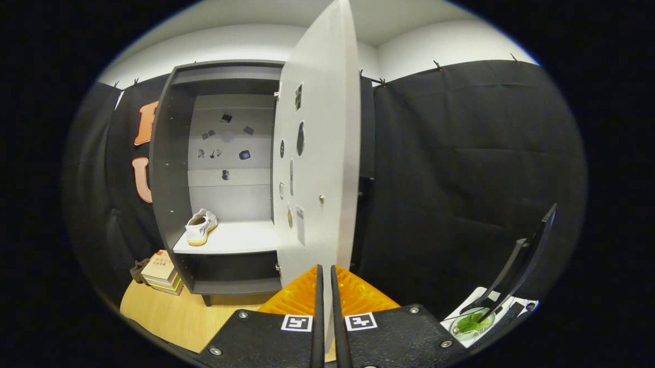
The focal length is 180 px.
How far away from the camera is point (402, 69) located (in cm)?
112.5

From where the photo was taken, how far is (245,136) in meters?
0.680

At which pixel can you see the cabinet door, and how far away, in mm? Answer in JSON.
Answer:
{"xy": [317, 151], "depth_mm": 169}

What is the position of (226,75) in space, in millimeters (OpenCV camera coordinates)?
(-314, -400, 406)

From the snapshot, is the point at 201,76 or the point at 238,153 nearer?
the point at 201,76

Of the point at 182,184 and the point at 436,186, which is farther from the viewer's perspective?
the point at 436,186

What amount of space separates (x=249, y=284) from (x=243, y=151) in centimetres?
58.3

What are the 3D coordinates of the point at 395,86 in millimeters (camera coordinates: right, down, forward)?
(491, -809, 1060)

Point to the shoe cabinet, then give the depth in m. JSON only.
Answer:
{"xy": [176, 151], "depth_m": 0.439}

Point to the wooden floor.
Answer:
(184, 317)

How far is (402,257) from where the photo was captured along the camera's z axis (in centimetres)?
101.8

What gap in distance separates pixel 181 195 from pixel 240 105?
490 mm

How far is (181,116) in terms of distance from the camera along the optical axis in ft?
1.431

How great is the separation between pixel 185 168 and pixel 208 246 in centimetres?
36.9

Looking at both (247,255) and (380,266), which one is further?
(380,266)

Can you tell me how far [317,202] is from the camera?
0.561 feet

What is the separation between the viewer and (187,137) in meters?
0.539

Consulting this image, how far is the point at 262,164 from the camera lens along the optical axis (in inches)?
28.18

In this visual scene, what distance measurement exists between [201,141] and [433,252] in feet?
4.318

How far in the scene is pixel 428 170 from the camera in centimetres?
91.3
